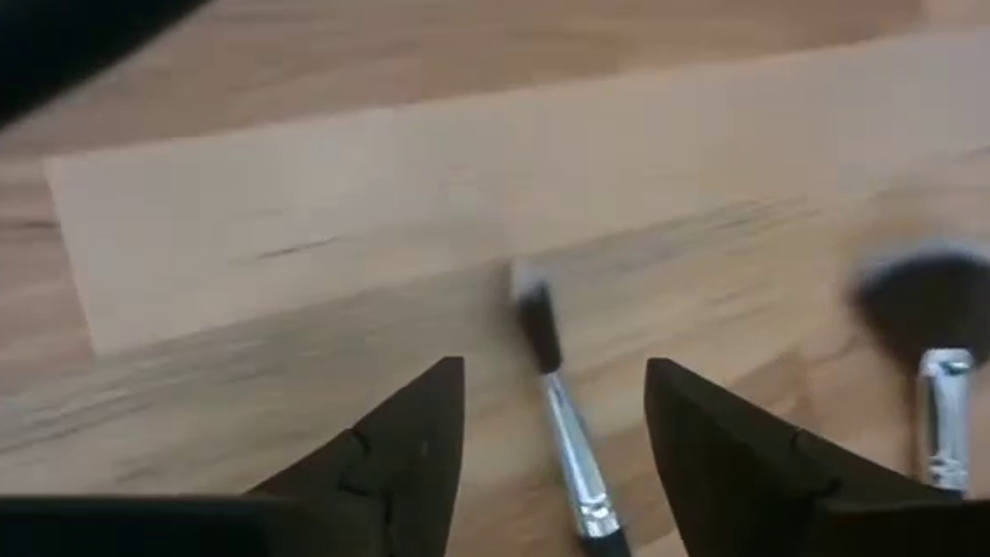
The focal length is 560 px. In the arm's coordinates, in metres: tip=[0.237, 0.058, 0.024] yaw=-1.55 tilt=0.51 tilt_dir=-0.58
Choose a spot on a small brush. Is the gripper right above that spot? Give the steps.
Small brush: at (560, 425)
Going straight down, the gripper lands at: (501, 371)
Gap right in the picture ≈ 0.015 m
Gap up in the picture ≈ -0.014 m
Picture right, in the arm's axes = (cos(yaw), sin(yaw)) = (cos(-1.55), sin(-1.55)) = (0.021, -1.000)
Picture up, in the arm's axes = (-sin(yaw), cos(yaw)) = (1.000, 0.021)
Move = gap right * picture right + gap up * picture up = 0.015 * (0.021, -1.000) + (-0.014) * (1.000, 0.021) = (-0.014, -0.015) m
Target = tip + move = (0.237, 0.058) + (-0.014, -0.015) = (0.223, 0.043) m
Distance to move = sqrt((-0.014)^2 + (-0.015)^2) = 0.021 m
Lined up (within 0.02 m)? 0.021 >= 0.02, so no
